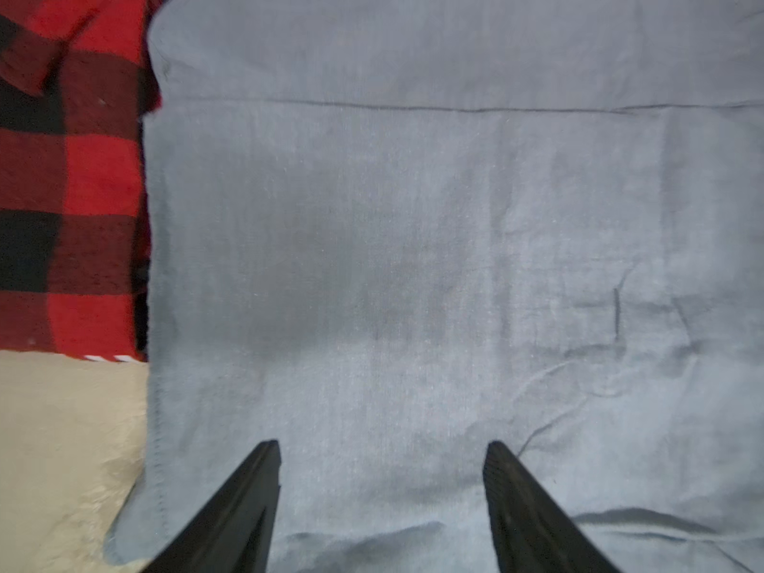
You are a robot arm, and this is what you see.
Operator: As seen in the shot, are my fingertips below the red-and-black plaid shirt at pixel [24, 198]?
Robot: Yes.
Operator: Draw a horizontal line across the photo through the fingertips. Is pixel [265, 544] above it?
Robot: No.
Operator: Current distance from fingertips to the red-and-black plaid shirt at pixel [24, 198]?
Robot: 21 cm.
